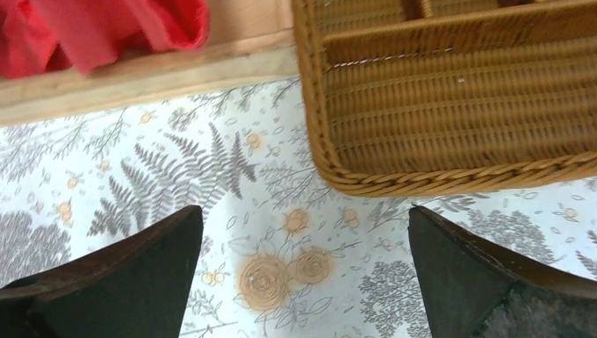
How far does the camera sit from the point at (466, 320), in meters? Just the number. 0.095
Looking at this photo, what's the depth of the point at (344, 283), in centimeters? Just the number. 30.1
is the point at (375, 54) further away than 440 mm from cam No
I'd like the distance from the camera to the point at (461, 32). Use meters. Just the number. 0.298
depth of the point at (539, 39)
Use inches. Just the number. 12.5
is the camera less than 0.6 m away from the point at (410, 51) Yes
